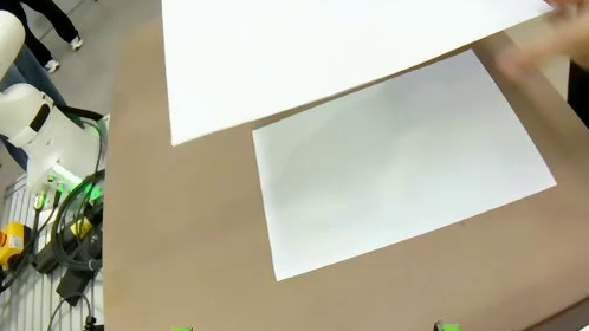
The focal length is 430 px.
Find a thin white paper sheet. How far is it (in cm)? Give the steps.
Pixel: (424, 150)
Edge pixels: (264, 208), (516, 116)
Size in the image = √((516 - 264)² + (208 - 116)²) = 268 px
Real size ≈ 29.8 cm
Distance = focal length · real size / size in the image = 430 · 29.8 / 268 = 47.8 cm
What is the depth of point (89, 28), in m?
3.327
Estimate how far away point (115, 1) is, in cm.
343.0
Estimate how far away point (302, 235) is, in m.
0.440
